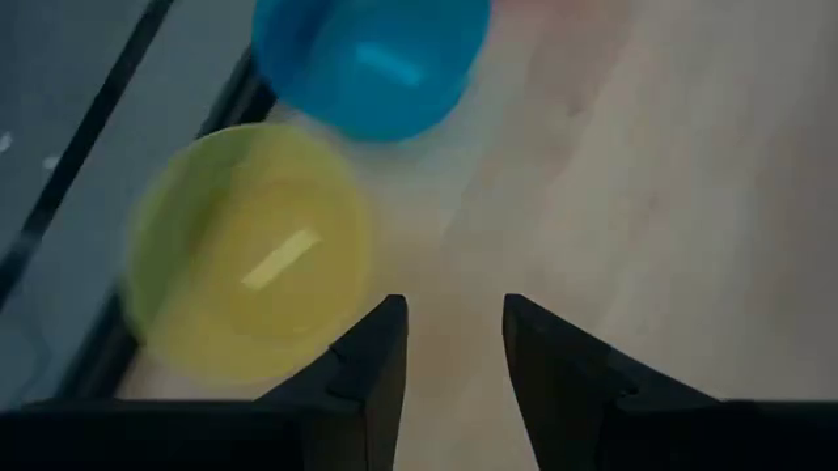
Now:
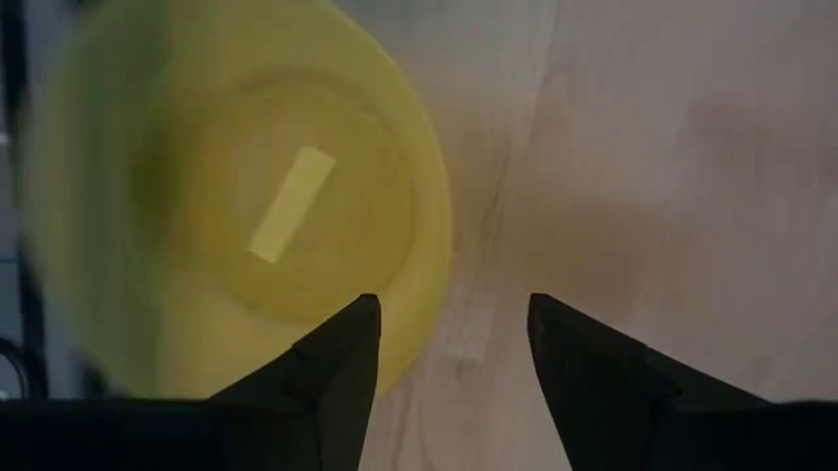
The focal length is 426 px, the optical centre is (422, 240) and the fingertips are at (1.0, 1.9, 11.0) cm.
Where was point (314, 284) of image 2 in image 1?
[276, 310]
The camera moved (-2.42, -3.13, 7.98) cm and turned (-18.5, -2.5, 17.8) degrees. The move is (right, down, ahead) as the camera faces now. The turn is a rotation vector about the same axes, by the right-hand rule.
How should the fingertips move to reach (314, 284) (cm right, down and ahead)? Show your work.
Same point in image 1: (276, 310)
Lens distortion: small
Without the rotation = (276, 310) rotated by (18.5, 2.5, -17.8) degrees = (305, 211)
Shift in y = 211 - 284 = -73 px
Pixels from centre = 211 - 240 = -29 px
Depth = (focal length · move down - pixels from centre · move ahead) / shift = (426 · (-3.13) - (-29) · 7.98) / (-73) = (-1333.38 - (-231.42)) / (-73) = -1101.96 / (-73) = 15.1 cm
Right of the camera = (x - centre x) · depth / focal length = (314 - 422) · 15.1 / 426 = -3.8 cm
Down from the camera = (y - centre y) · depth / focal length = (284 - 240) · 15.1 / 426 = 1.6 cm
From the fingertips = (right, down, depth) - fingertips = (-3.8, 1.6, 15.1) - (1.0, 1.9, 11.0) = (-4.8, -0.3, 4.1) cm
Would the fingertips close on that exact spot? no
